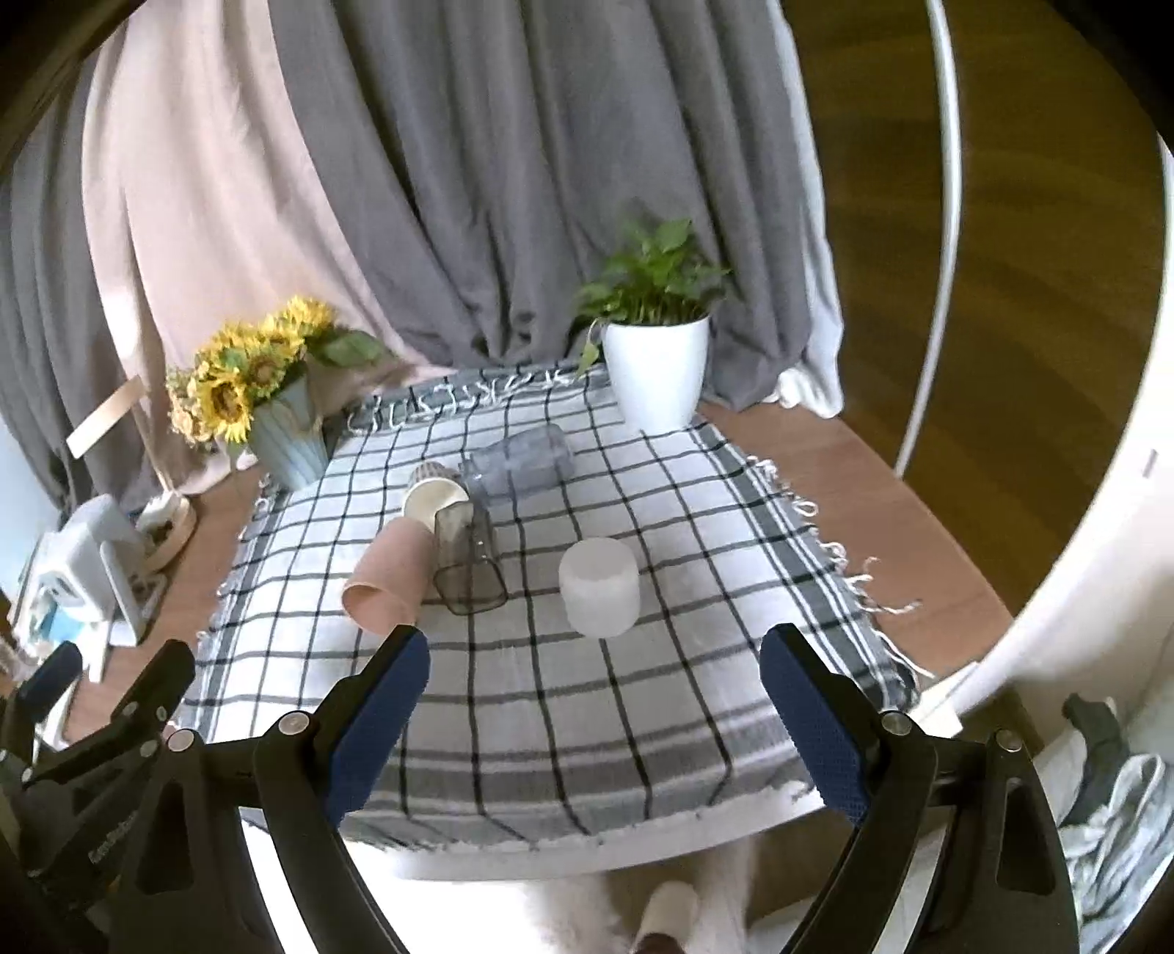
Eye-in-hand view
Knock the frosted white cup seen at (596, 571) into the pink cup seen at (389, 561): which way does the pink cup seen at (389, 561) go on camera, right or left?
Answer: Left
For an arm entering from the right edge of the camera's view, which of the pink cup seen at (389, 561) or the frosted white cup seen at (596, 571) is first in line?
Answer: The frosted white cup
